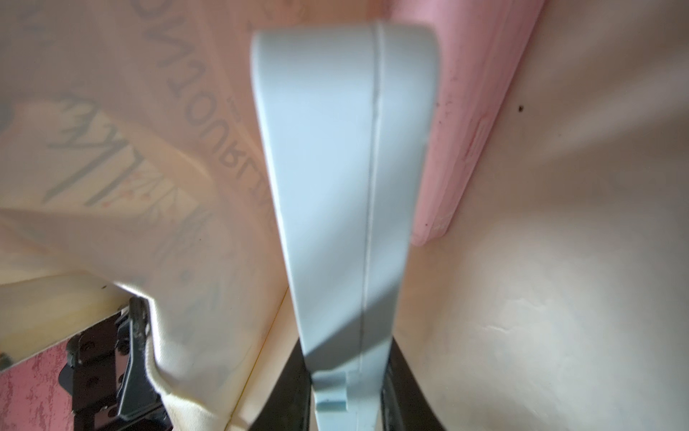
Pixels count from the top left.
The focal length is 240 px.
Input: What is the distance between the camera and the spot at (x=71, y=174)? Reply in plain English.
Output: The scene depth at the spot at (x=71, y=174) is 0.128 metres.
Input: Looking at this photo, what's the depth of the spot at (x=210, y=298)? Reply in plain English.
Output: In this image, the depth of the spot at (x=210, y=298) is roughly 0.175 metres.
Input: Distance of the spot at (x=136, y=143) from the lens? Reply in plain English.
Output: The range from the camera to the spot at (x=136, y=143) is 0.145 metres.
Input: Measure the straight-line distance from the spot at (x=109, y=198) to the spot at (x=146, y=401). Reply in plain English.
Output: The 3D distance between the spot at (x=109, y=198) and the spot at (x=146, y=401) comes to 0.140 metres.
